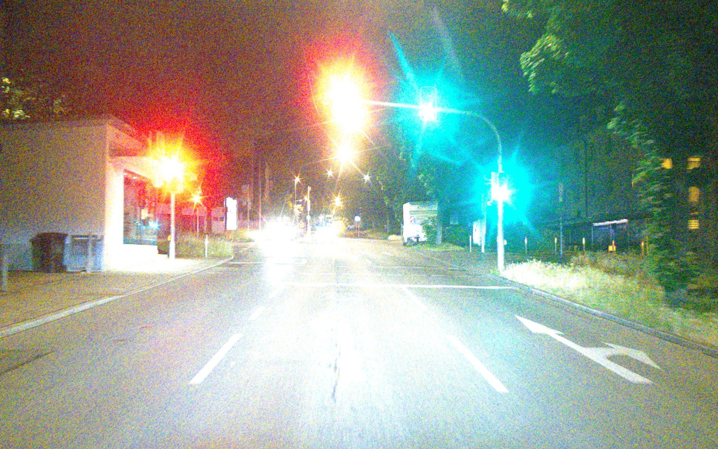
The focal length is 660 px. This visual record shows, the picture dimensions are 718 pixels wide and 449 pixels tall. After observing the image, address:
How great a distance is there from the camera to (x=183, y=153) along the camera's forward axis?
97.3ft

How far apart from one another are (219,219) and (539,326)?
69655 millimetres

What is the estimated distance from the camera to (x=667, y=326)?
972cm

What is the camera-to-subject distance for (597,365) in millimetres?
7377

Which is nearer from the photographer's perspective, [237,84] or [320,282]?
[320,282]

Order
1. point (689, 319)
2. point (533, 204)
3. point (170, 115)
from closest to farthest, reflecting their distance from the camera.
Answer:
point (689, 319) → point (170, 115) → point (533, 204)

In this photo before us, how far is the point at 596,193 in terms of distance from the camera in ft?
158

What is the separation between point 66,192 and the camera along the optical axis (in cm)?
1920

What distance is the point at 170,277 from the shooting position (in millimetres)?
18047

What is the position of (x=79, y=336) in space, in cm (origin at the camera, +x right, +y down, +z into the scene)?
(-372, 142, 882)

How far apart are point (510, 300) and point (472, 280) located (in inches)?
203

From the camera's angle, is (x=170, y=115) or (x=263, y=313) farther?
(x=170, y=115)

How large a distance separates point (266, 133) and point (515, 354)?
26730mm

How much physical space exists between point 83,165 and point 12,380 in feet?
45.8

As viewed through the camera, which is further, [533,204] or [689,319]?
[533,204]

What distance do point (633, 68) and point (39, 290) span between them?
12405 mm

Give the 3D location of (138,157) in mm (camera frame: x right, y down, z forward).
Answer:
(-6378, -1858, 19181)

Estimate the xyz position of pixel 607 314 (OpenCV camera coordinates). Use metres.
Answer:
(4.30, 1.49, 11.53)

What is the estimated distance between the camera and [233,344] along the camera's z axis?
8324 millimetres

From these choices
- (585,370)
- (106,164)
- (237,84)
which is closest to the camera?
(585,370)

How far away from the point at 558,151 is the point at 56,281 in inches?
1904

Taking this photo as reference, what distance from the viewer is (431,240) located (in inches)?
1679

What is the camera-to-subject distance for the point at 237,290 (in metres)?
15.1
